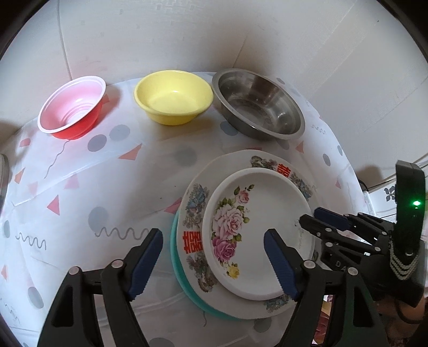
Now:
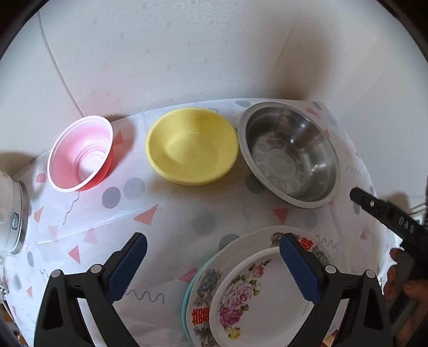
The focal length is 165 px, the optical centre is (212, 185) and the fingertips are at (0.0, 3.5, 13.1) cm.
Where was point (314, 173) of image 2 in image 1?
[279, 118]
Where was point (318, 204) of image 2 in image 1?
[287, 136]
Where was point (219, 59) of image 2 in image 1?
[194, 38]
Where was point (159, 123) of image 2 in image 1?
[145, 79]
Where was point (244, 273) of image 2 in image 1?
[230, 197]
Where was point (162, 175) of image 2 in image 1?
[149, 113]
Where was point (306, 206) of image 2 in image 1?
[277, 135]
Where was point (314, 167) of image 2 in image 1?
[279, 115]
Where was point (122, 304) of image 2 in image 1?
[104, 244]
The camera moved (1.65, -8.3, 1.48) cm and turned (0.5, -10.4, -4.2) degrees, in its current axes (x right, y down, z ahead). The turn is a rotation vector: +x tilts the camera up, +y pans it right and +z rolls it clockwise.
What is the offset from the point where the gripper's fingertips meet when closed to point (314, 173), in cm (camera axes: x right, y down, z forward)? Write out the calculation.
In image 1: (279, 118)
Lens distortion: too large to triangulate
Depth by eye ≈ 23.7 cm
Right of the camera ≈ 17.0 cm
Down from the camera ≈ -2.1 cm
From the fingertips = (right, down, depth) - fingertips = (17.0, -2.1, 23.7) - (0.0, 3.5, 13.1) = (17.0, -5.6, 10.6) cm
Between the fingers? no
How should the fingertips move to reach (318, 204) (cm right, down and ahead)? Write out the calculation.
In image 1: (287, 136)
Lens distortion: too large to triangulate
Depth by eye ≈ 17.3 cm
Right of the camera ≈ 13.1 cm
Down from the camera ≈ 2.3 cm
From the fingertips = (right, down, depth) - fingertips = (13.1, 2.3, 17.3) - (0.0, 3.5, 13.1) = (13.1, -1.2, 4.2) cm
Between the fingers? no
